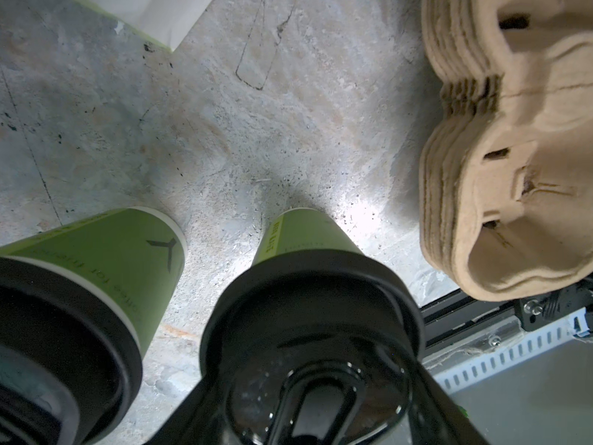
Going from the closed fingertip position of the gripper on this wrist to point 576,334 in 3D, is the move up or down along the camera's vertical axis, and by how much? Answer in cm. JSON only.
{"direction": "down", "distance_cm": 6.3}

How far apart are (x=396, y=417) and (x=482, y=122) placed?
121mm

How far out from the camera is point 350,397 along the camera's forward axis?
74mm

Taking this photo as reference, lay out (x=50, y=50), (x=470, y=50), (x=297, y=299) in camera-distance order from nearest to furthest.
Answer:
(x=297, y=299)
(x=470, y=50)
(x=50, y=50)

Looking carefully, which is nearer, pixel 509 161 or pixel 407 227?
pixel 509 161

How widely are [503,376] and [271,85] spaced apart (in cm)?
37.7

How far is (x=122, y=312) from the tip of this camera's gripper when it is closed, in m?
0.08

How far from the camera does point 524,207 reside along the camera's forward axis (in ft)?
0.54

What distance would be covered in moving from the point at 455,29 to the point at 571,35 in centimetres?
4.7

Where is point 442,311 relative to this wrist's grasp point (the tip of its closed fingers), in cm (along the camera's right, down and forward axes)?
(14.1, 3.0, 14.5)

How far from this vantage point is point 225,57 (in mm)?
163

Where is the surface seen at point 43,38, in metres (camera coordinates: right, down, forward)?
(-0.146, -0.100, 0.157)

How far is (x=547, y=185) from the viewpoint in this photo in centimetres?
14.7

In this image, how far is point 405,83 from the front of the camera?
171 mm

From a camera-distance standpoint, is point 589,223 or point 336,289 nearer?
point 336,289

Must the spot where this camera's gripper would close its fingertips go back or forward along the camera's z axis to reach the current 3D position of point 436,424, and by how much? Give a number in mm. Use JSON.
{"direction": "back", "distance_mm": 30}

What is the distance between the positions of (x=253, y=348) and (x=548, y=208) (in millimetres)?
196

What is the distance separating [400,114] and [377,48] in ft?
0.14

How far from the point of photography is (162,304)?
15.0 centimetres

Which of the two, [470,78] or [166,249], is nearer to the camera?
[470,78]

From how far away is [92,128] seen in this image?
173mm

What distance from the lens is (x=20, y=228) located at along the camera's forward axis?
0.632 feet

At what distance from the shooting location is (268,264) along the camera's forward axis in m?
0.08

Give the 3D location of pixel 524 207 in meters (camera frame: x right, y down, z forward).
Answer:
(0.158, -0.010, 0.163)

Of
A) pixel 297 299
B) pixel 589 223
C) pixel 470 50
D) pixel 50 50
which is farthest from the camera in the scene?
pixel 50 50

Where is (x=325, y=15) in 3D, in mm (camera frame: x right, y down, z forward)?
(18, -120, 158)

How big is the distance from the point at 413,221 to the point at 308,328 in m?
0.17
